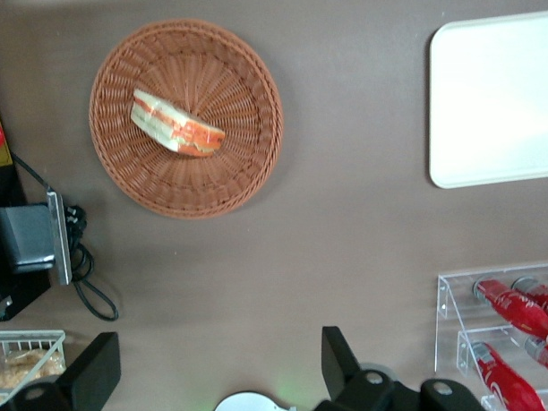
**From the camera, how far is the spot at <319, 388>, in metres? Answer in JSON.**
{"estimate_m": 0.701}

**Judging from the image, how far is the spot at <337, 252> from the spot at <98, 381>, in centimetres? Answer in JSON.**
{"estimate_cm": 54.6}

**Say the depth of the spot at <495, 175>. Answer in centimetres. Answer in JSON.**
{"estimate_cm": 61.5}

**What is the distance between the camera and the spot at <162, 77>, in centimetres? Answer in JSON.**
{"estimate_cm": 55.2}

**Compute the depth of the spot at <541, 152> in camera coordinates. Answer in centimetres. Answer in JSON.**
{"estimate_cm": 61.1}

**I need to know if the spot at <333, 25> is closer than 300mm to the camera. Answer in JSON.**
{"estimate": false}

